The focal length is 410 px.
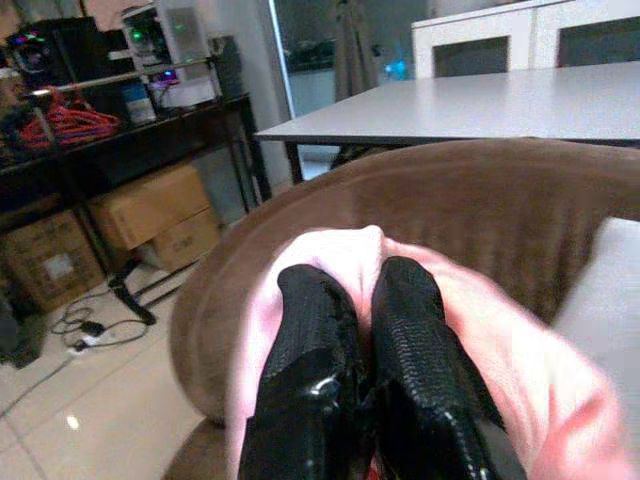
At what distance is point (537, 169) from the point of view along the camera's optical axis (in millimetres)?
535

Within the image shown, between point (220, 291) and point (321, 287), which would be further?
point (220, 291)

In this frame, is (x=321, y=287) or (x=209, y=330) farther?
(x=209, y=330)

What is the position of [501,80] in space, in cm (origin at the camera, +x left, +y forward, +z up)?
(-47.1, 106.5, 41.4)

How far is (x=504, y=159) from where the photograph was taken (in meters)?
0.566

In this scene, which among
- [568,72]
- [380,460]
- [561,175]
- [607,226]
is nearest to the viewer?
[380,460]

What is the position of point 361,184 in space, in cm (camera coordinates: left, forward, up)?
(-6.2, 64.7, 8.4)

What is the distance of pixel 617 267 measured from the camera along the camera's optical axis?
0.376 meters

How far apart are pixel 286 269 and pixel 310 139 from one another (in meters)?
0.841

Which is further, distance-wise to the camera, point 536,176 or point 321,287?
point 536,176

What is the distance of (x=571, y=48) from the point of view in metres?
1.062

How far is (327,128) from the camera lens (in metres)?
0.922

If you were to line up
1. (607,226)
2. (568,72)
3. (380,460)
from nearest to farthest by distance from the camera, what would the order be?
1. (380,460)
2. (607,226)
3. (568,72)

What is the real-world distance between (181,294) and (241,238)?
0.412 ft

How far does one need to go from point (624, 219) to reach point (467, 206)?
177 mm

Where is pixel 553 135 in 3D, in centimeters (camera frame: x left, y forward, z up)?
(-34.9, 61.2, 15.4)

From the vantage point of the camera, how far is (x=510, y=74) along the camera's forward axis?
1.117 m

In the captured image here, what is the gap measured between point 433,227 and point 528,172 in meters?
0.142

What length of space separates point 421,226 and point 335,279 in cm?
52.6

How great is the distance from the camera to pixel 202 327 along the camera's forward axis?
59.2 cm

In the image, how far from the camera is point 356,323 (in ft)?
0.239

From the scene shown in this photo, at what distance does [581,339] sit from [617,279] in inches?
2.53

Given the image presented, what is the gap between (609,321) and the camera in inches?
13.50
